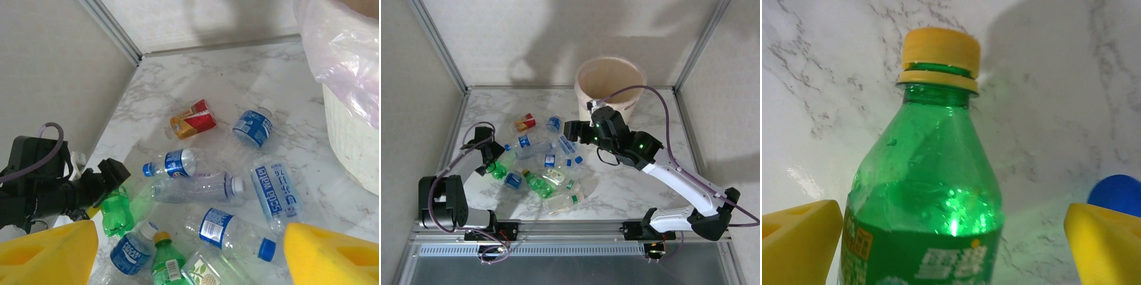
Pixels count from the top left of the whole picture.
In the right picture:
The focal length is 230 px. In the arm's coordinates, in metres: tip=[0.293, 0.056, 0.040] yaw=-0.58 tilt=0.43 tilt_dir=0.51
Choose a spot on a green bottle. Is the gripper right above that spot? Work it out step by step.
Green bottle: at (933, 196)
Where the gripper would land: (952, 213)
Offset right in the image ≈ -0.010 m
Offset up in the image ≈ 0.015 m
Image right, in the arm's axes = (cos(yaw), sin(yaw)) = (cos(-0.58), sin(-0.58)) = (0.836, -0.548)
Image up, in the arm's axes = (-sin(yaw), cos(yaw)) = (0.548, 0.836)
Move = offset right * image right + offset up * image up = -0.010 * (0.836, -0.548) + 0.015 * (0.548, 0.836) = (0.000, 0.018) m
New position = tip + move = (0.293, 0.056) + (0.000, 0.018) = (0.293, 0.074) m
Distance to move = sqrt(0.000^2 + 0.018^2) = 0.018 m
Lined up (within 0.02 m)? 0.018 < 0.02, so yes
